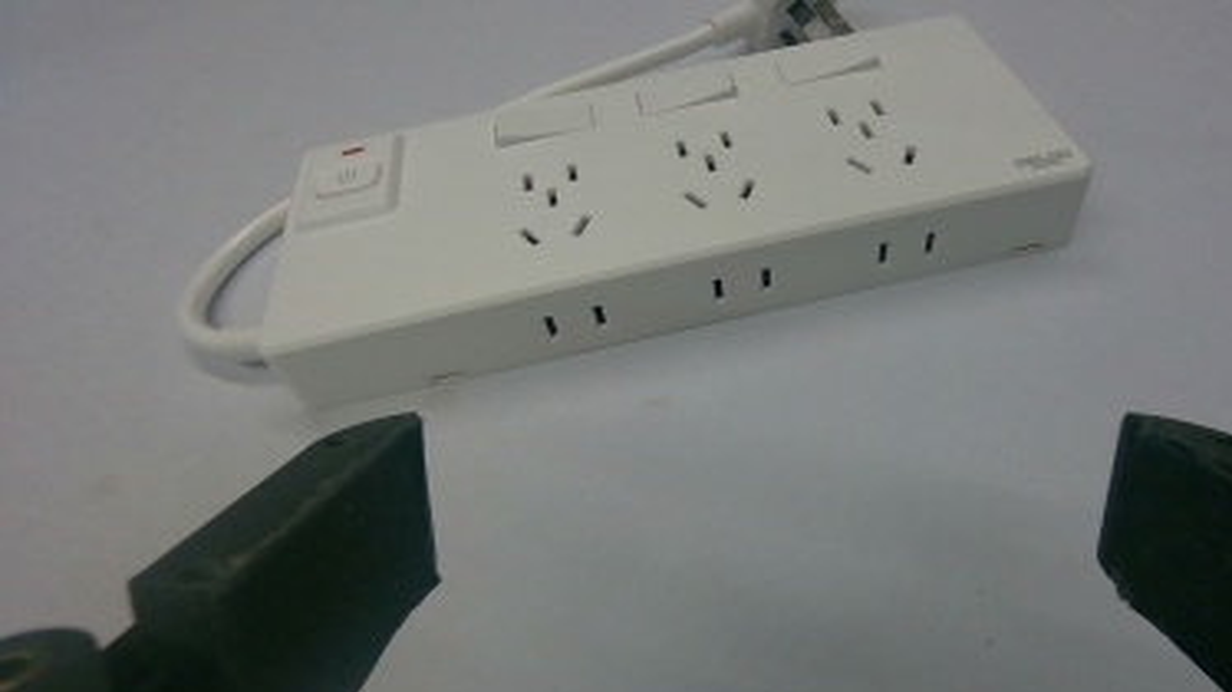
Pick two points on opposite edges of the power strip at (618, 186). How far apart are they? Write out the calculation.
Real size ≈ 25.3 cm
Opposite edges: (192, 282), (1028, 95)
Apparent size = √((1028 − 192)² + (282 − 95)²) = 857 px
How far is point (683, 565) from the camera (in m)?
0.153
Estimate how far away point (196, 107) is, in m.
0.301
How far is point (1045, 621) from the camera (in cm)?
13.7
